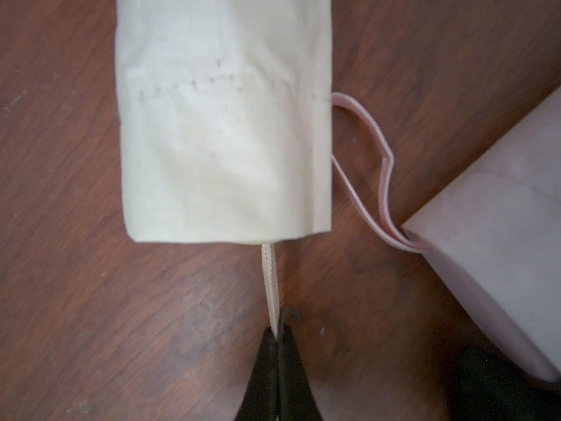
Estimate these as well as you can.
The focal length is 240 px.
[request] What is the true 3D distance from point x=17, y=283 to the beige sleeve at x=224, y=145? Measure in centimeters. Round it. Leave out the unit.
[reply] 13
[request] Depth estimate for point x=247, y=267, please. Measure in centimeters. Round it. Leave out the unit.
[reply] 10
[request] what's the gap in depth from the beige sleeve at x=224, y=145 to point x=39, y=172
Measure in centimeters. Round it. Leave out the unit.
[reply] 5
